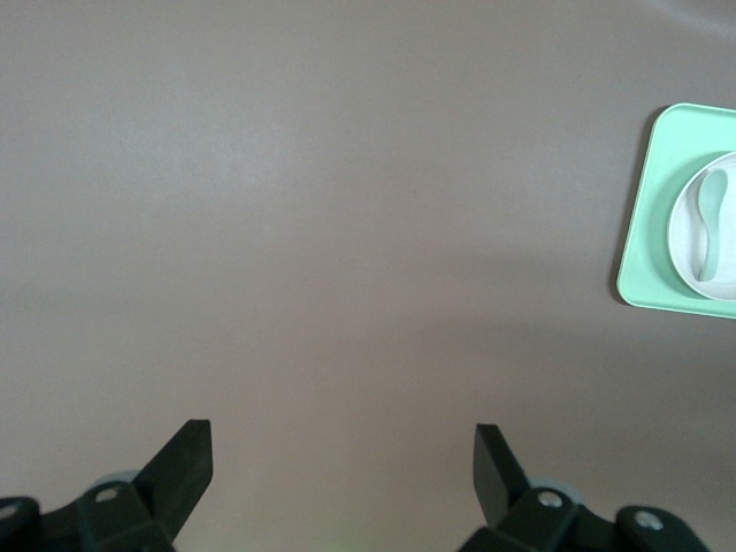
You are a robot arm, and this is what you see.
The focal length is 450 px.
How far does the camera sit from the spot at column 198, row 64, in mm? 557 millimeters
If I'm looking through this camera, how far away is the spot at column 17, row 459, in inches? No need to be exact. 25 inches
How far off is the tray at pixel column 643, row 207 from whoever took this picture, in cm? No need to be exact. 59 centimeters
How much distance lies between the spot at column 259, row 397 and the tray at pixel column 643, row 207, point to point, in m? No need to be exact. 0.58 meters
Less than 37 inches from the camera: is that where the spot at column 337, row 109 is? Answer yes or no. yes
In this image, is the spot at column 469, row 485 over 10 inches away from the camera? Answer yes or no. yes
